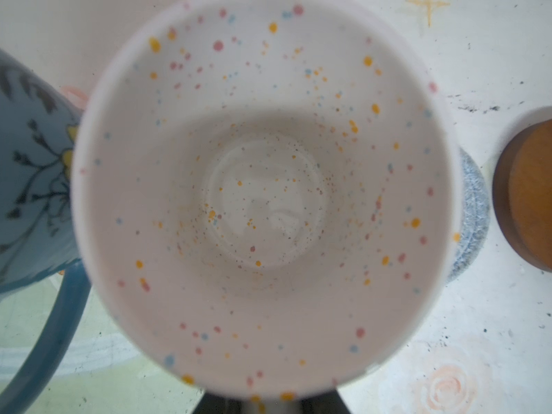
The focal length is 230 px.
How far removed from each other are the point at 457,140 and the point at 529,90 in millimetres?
71

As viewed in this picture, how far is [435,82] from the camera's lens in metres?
0.176

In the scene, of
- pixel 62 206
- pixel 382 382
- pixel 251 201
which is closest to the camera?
pixel 62 206

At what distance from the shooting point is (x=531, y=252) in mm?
169

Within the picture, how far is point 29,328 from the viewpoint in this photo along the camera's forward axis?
15.0cm

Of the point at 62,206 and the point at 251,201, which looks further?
the point at 251,201

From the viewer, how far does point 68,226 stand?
75mm

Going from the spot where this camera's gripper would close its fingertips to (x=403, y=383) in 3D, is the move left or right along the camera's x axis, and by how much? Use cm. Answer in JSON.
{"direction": "right", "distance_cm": 9.2}

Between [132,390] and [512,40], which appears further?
[512,40]

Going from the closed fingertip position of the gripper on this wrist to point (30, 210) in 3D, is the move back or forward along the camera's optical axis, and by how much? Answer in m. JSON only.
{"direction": "back", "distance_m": 0.036}

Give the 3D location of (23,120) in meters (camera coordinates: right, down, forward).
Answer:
(-0.065, -0.021, 0.057)

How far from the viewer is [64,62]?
154 millimetres

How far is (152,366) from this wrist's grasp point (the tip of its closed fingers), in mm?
111

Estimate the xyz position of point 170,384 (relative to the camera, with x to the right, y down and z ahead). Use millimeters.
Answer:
(-70, 110, 156)

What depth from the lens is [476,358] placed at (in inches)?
6.84

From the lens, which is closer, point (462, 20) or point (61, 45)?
point (61, 45)

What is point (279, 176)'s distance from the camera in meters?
0.139

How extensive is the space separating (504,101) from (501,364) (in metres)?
0.182

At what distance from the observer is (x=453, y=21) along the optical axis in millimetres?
179

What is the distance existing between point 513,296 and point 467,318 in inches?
1.50

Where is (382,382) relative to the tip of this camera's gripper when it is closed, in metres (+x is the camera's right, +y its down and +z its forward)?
(0.077, 0.066, 0.072)

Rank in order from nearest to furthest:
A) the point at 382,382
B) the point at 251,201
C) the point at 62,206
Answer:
1. the point at 62,206
2. the point at 251,201
3. the point at 382,382

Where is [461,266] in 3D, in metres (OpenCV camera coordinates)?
(0.131, 0.039, 0.169)

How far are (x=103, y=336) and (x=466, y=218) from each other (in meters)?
0.260

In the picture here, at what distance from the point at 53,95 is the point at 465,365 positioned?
27.0 centimetres

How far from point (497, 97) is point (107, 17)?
0.964 feet

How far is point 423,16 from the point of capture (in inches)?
6.96
